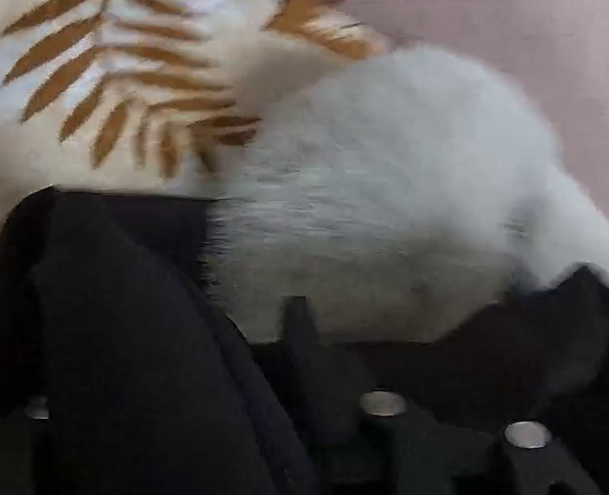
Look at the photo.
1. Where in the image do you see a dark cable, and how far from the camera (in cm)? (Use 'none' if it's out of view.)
none
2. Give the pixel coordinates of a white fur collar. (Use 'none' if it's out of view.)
(385, 196)
